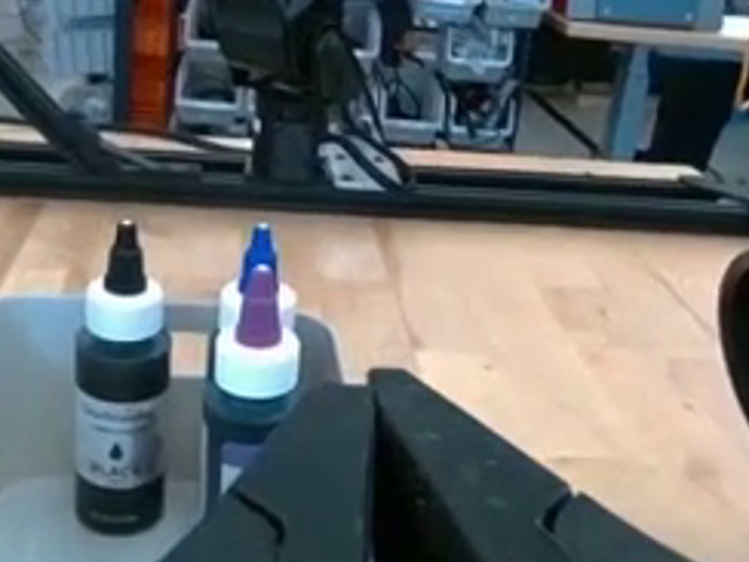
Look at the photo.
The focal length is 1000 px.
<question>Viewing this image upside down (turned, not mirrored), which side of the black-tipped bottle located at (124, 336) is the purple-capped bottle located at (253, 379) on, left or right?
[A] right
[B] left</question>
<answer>[B]</answer>
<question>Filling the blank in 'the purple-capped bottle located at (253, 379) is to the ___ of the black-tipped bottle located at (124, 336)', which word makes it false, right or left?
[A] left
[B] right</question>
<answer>[A]</answer>
